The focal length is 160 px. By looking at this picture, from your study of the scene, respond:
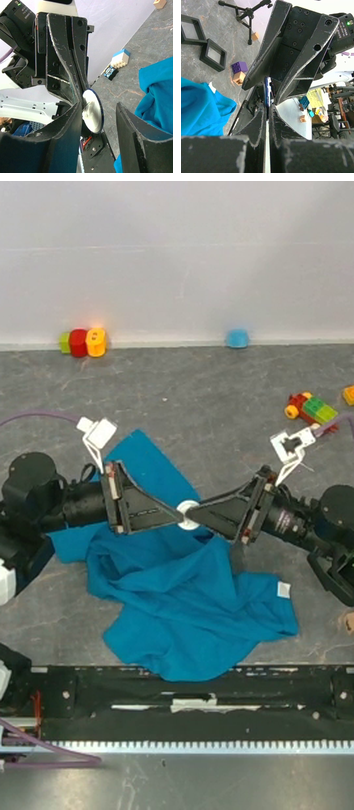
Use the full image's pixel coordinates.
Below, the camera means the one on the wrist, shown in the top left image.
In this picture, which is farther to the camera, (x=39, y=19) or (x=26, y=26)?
(x=26, y=26)

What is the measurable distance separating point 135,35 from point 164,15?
131mm

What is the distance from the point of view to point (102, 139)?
477 millimetres

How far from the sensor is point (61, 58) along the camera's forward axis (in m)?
0.181

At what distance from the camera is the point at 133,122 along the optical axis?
9.2cm

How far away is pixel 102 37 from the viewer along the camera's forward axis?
2.331ft

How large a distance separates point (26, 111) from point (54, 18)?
13.20 inches

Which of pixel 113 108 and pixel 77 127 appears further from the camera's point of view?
pixel 113 108

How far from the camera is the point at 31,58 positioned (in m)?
0.299

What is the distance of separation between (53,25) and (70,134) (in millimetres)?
145

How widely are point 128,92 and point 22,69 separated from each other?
32.2 cm

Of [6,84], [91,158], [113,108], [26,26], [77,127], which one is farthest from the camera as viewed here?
[113,108]

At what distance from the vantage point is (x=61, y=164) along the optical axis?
0.071m

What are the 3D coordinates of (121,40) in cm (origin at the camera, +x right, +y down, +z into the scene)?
(16.9, -21.8, 73.3)

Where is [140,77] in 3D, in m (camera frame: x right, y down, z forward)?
(0.149, -0.026, 0.417)

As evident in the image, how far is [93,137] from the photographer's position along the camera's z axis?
0.508 metres

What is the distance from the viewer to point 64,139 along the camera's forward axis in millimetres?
74
